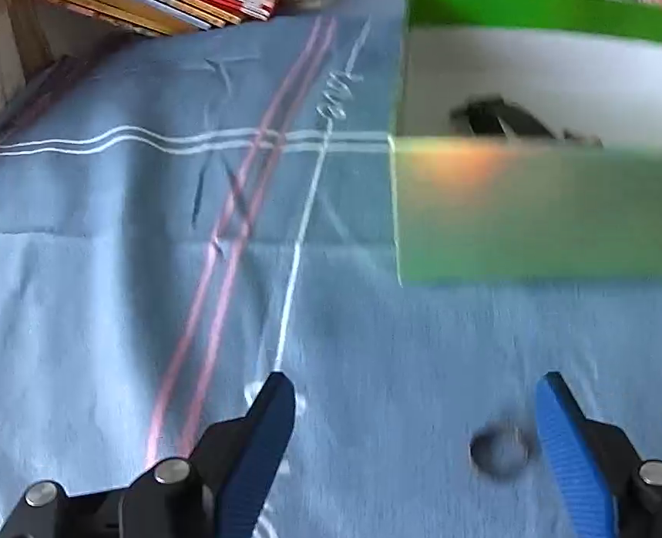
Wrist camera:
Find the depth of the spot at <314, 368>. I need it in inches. ~7.4 in
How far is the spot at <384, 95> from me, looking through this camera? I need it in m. ~0.318 m
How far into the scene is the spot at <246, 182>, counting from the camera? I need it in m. ~0.274 m
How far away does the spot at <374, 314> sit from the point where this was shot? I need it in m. ~0.200 m
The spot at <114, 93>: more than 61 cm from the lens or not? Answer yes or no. no
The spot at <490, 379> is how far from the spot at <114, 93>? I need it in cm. ~41.1 cm
